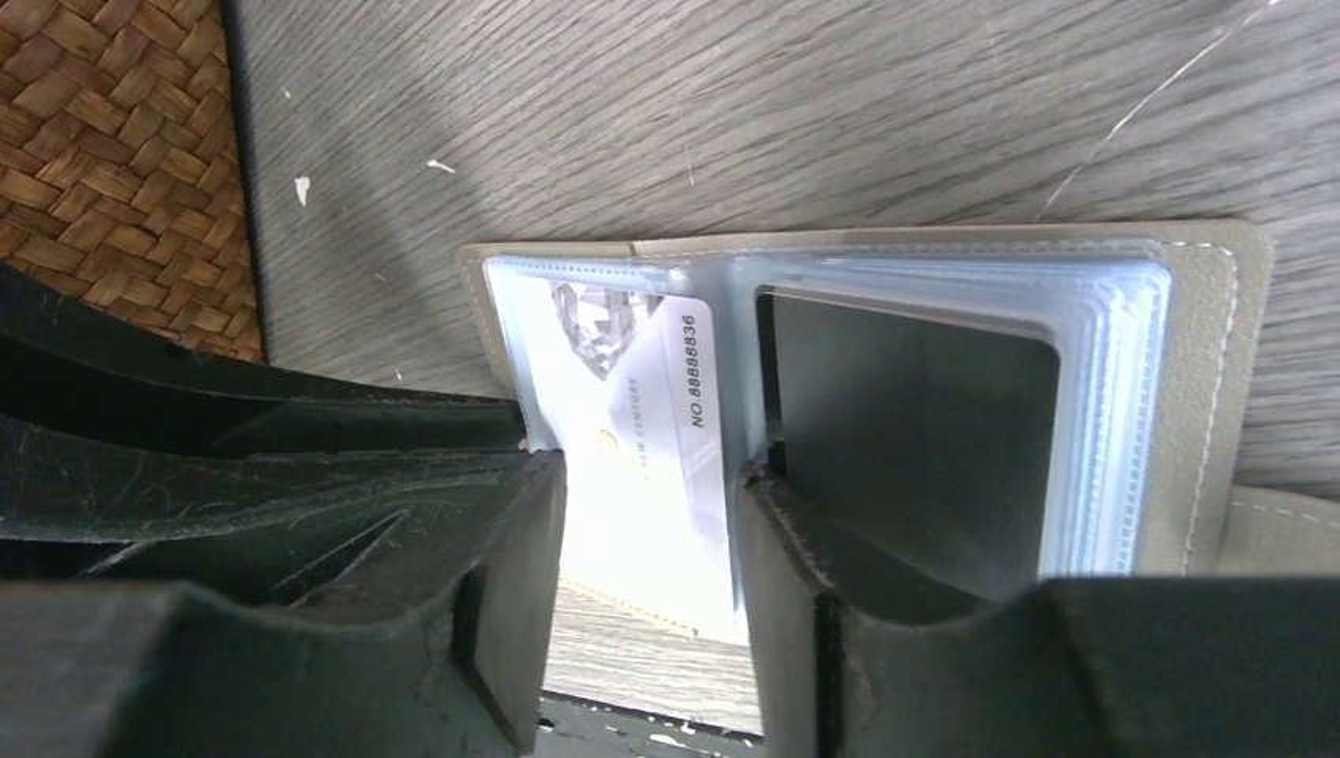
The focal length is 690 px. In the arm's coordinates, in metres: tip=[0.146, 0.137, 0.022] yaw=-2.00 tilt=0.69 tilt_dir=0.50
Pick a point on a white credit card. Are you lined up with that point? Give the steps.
White credit card: pixel (621, 346)
Where the gripper would land if it went straight down: (662, 457)
Error right in the image: about -0.010 m
Error up in the image: about 0.025 m
Image right, in the arm's axes = (cos(yaw), sin(yaw)) = (cos(-2.00), sin(-2.00)) = (-0.416, -0.909)
Image up, in the arm's axes = (-sin(yaw), cos(yaw)) = (0.909, -0.416)
Move = error right * image right + error up * image up = -0.010 * (-0.416, -0.909) + 0.025 * (0.909, -0.416) = (0.027, -0.001) m
Target = tip + move = (0.146, 0.137) + (0.027, -0.001) = (0.173, 0.136) m
Length of the move = sqrt(0.027^2 + (-0.001)^2) = 0.027 m
Lined up (within 0.02 m)? 0.027 >= 0.02, so no
